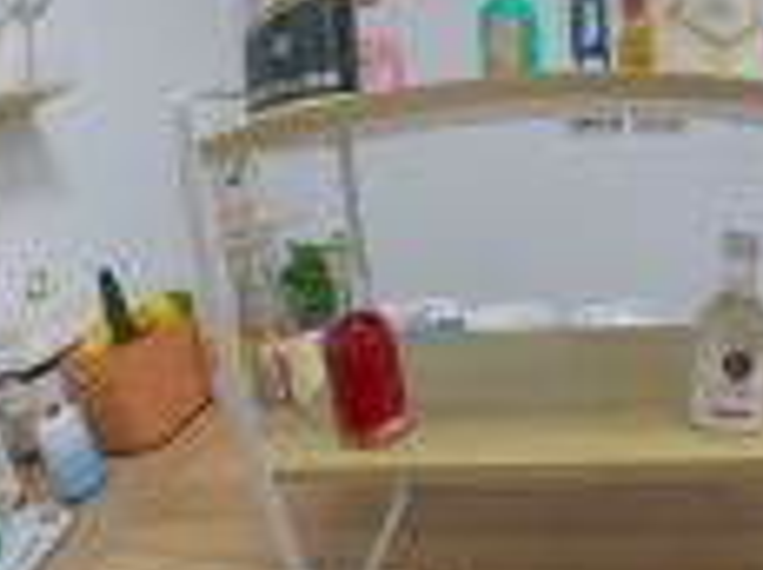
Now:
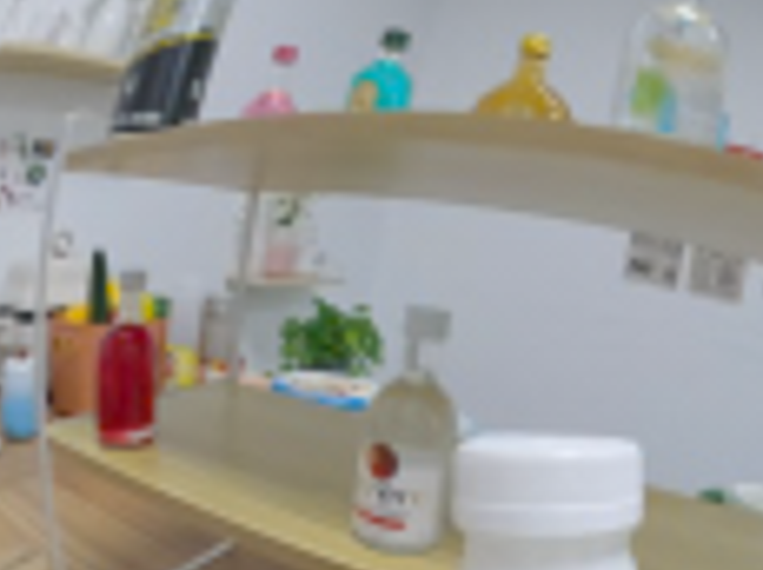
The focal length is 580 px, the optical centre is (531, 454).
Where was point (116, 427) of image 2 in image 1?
[370, 425]
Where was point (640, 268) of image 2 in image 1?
[584, 124]
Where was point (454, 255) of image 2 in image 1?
[394, 157]
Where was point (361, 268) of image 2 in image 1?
[305, 199]
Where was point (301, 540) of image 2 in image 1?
[674, 453]
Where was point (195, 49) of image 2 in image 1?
out of view
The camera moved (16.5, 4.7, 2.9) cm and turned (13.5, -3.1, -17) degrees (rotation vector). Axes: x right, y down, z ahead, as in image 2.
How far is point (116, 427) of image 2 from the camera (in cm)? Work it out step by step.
Same point in image 1: (370, 425)
Lens distortion: too large to triangulate
Estimated depth ≈ 25.9 cm
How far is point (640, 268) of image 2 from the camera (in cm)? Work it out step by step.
Same point in image 1: (584, 124)
Lens distortion: too large to triangulate
Estimated depth ≈ 189.3 cm
